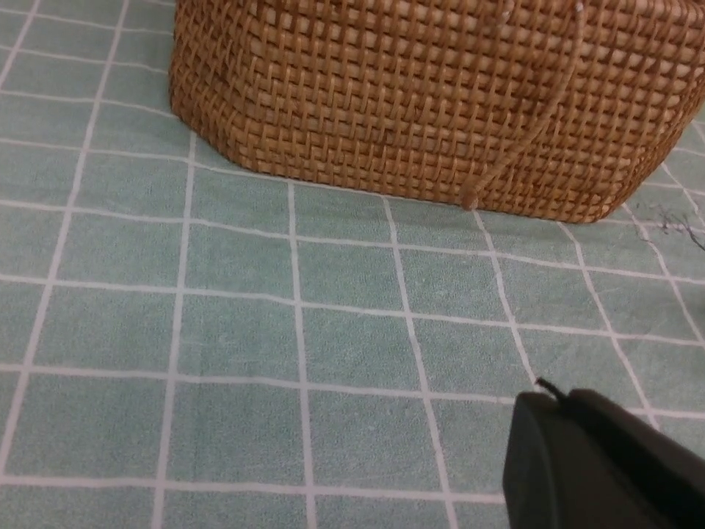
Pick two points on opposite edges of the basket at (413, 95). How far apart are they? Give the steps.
Real size ≈ 25.2 cm
Edge pixels: (172, 112), (698, 112)
Size in pixels = 698 − 172 = 526 px
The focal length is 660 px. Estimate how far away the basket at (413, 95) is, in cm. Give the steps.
Depth = focal length × real size ÷ size in pixels = 660 × 25.2 ÷ 526 = 31.6 cm
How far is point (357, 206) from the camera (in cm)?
31.7
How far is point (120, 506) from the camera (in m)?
0.195
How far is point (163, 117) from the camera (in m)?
0.334
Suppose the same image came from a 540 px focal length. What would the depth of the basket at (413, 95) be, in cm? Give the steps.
Depth = focal length × real size ÷ size in pixels = 540 × 25.2 ÷ 526 = 25.9 cm
